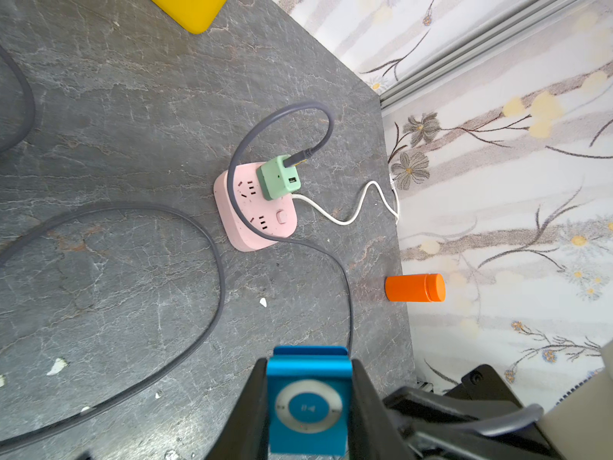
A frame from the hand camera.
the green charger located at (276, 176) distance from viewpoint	297 millimetres
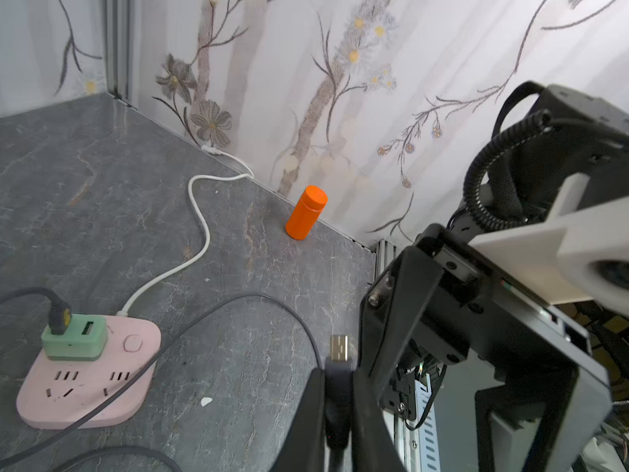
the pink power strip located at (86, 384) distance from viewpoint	280 millimetres
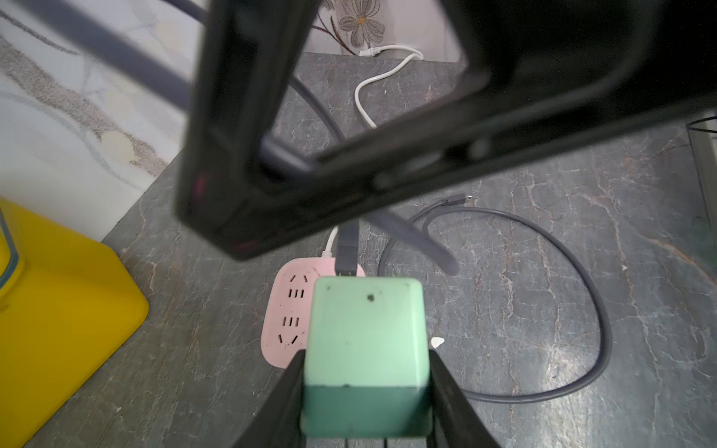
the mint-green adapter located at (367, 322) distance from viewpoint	77 millimetres
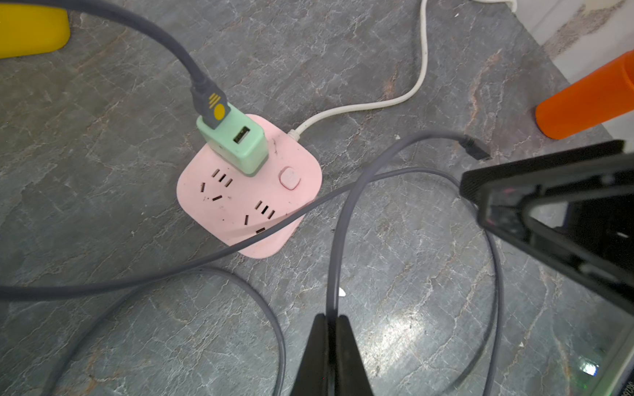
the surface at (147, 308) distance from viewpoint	201 millimetres
